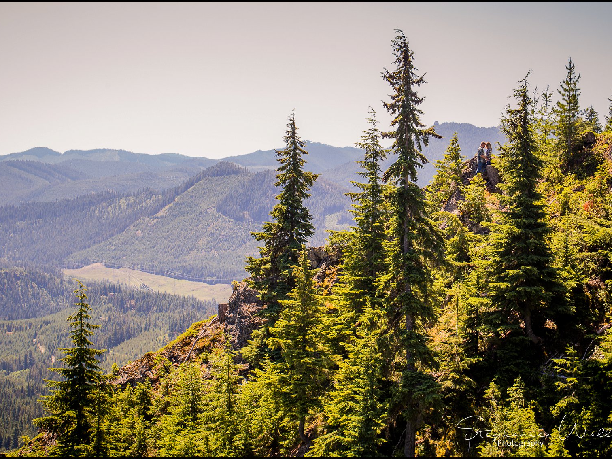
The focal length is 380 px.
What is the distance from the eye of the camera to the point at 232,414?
920 inches

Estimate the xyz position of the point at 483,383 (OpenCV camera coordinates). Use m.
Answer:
(9.34, 8.14, 20.03)

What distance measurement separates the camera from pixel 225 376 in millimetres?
24069

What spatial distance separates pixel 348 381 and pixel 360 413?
2.24 metres

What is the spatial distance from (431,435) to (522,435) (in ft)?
16.2

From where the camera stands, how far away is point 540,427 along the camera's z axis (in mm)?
17171

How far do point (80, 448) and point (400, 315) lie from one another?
19118 mm

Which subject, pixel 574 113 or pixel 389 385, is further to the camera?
pixel 574 113

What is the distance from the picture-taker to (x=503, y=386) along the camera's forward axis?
62.6 ft

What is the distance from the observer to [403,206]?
21162 mm

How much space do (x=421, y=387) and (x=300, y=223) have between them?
62.1ft

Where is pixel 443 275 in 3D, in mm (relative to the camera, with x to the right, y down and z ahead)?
(10605, 3514, 29237)

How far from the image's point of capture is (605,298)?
20.4 m

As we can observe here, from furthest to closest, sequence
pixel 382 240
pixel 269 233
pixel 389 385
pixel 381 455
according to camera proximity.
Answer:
1. pixel 269 233
2. pixel 382 240
3. pixel 389 385
4. pixel 381 455

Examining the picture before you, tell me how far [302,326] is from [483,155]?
30123 mm

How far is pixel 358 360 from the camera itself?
20.1 m

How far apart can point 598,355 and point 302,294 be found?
50.4 ft

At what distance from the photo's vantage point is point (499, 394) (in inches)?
720

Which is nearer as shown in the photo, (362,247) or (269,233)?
(362,247)

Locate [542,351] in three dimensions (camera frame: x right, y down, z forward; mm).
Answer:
(12585, 6503, 20286)

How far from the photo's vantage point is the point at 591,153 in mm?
37308

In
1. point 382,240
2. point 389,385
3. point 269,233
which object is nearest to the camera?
point 389,385

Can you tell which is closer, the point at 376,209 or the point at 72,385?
the point at 72,385
